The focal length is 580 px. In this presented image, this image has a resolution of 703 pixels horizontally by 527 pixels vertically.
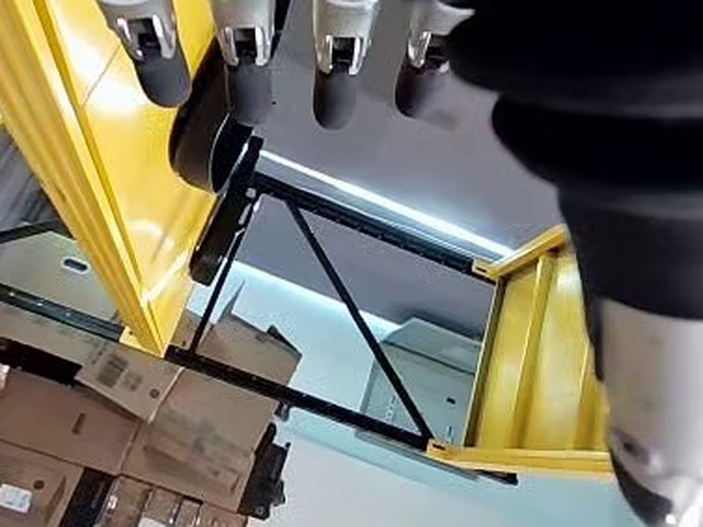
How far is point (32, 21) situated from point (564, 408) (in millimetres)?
899

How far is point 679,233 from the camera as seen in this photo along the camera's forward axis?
0.06 m

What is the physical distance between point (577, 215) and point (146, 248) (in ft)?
1.74

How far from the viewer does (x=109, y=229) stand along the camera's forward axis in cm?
41.0

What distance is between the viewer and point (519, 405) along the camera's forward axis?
1039 mm

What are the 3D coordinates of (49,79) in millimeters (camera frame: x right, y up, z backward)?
(-127, 78, -235)

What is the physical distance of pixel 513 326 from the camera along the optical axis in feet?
3.97

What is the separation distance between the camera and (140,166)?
434 mm

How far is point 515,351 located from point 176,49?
1097 millimetres

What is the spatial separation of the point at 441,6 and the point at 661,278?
0.09 metres

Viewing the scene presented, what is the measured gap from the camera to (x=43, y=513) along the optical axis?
1815mm

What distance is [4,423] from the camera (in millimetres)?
1844

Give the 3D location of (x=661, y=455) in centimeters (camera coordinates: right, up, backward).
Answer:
(4.5, -2.8, -8.9)

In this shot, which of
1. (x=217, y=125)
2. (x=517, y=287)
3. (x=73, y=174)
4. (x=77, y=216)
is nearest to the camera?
(x=73, y=174)

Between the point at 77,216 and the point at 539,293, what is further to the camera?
the point at 539,293

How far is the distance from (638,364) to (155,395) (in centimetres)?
168.3

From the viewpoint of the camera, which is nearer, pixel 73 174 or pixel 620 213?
pixel 620 213

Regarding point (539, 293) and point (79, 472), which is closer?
point (539, 293)

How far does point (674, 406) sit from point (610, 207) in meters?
0.03

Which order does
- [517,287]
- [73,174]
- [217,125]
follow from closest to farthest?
[73,174] < [217,125] < [517,287]

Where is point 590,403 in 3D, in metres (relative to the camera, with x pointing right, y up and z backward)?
(0.334, -0.198, -0.858)

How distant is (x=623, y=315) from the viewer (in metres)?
0.08

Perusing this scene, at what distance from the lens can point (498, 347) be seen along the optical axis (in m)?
1.23
